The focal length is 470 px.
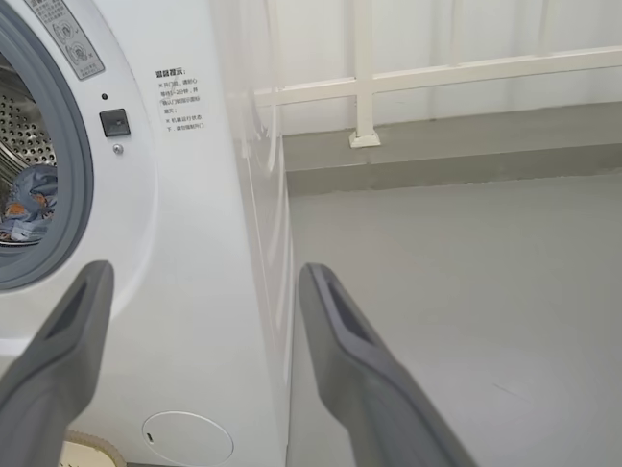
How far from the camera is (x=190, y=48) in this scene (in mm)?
317

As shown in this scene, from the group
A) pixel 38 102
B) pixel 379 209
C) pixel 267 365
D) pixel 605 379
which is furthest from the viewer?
pixel 379 209

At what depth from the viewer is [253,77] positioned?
1.550 feet

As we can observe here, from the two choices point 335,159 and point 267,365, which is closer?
point 267,365

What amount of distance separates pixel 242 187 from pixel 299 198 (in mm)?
888

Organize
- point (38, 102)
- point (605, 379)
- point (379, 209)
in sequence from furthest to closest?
point (379, 209) > point (605, 379) > point (38, 102)

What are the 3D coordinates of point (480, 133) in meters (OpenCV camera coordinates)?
(0.414, -0.253, 1.322)

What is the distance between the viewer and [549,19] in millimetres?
1221

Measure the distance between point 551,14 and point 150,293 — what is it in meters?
1.184

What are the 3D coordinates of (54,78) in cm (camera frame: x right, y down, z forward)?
(-20.1, -12.5, 34.0)

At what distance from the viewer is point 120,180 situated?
38.6 centimetres

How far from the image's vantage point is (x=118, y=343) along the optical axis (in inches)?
18.04

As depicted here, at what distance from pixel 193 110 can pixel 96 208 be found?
143 millimetres

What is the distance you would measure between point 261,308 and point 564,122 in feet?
3.766

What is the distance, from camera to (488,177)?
1244 mm

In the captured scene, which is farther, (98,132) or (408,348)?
(408,348)

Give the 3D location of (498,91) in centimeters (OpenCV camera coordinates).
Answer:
(47.6, -37.0, 137.9)

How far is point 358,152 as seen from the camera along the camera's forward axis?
1.298 m

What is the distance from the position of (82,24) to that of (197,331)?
28.9 centimetres

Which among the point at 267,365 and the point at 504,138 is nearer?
the point at 267,365

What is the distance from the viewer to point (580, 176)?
1.235 m

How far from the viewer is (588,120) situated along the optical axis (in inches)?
51.88

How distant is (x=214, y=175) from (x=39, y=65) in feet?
0.538
